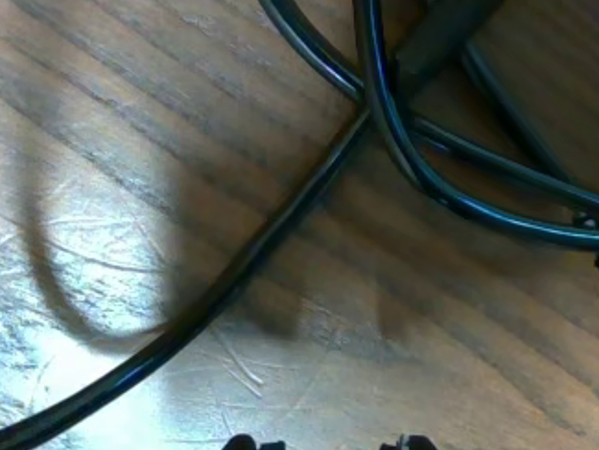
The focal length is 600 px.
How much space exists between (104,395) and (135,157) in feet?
0.15

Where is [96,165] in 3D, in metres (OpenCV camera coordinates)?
(-0.036, -0.011, 0.110)

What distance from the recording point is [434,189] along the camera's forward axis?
10.6 centimetres

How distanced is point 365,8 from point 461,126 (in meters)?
0.03

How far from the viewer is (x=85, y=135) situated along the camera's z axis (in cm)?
10.9

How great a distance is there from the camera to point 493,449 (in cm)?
12.5

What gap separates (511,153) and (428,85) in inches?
0.82

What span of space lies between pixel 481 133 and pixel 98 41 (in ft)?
0.23

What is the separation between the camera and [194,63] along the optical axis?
0.353ft

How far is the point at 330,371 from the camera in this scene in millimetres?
120

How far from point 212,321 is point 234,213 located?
22 millimetres

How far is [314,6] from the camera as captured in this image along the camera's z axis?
107 millimetres

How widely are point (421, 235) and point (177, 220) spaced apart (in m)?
0.05

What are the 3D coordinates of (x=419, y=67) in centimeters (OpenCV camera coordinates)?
(2.1, -2.7, 10.3)

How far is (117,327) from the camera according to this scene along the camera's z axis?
0.378ft

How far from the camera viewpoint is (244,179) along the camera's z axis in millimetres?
112

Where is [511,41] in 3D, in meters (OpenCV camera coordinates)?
(0.039, -0.034, 0.110)

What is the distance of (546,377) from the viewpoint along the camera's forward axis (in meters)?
0.12
